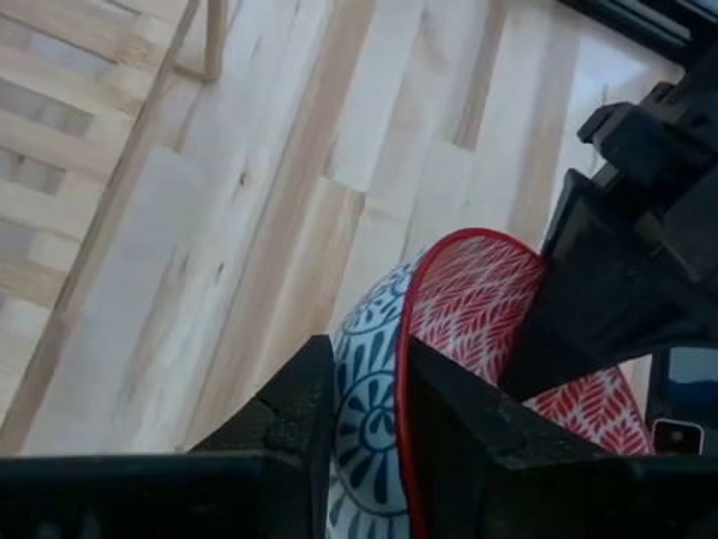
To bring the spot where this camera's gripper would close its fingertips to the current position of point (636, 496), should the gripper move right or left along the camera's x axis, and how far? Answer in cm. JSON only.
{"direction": "right", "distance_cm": 1.9}

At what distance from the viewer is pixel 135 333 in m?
0.341

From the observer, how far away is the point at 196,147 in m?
0.381

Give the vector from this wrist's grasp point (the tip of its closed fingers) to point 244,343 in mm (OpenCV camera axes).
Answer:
(-90, 37, 258)

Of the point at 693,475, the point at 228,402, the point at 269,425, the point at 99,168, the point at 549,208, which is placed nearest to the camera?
the point at 693,475

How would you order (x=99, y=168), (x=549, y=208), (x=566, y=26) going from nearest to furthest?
(x=99, y=168)
(x=549, y=208)
(x=566, y=26)

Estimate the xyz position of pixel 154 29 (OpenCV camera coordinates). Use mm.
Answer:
(-92, -108, 211)

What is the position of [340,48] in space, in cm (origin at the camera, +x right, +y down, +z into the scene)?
(-1.8, -20.2, 44.4)

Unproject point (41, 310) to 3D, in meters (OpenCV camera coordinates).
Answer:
(-0.122, 0.016, 0.176)

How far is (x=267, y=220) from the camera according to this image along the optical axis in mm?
391

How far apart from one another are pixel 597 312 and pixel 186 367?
29.6 centimetres

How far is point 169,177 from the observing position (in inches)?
14.52

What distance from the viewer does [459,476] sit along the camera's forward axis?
6.7cm

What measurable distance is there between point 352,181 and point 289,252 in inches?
3.38

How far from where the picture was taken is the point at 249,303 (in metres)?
0.374

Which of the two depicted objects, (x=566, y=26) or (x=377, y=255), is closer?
(x=377, y=255)

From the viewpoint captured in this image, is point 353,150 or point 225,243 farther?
point 353,150

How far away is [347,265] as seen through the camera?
0.409 metres

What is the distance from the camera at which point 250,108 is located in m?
0.403

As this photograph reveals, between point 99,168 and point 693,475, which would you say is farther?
point 99,168

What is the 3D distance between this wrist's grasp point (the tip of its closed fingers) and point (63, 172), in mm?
156

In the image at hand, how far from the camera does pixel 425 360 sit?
0.091 meters

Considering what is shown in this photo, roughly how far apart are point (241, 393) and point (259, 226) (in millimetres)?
131

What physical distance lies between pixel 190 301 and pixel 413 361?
0.302 meters

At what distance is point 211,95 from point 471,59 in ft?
0.868

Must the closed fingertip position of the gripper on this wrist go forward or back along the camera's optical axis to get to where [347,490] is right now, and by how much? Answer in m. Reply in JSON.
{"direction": "back", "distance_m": 0.021}

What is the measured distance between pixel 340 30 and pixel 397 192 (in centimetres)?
16.0
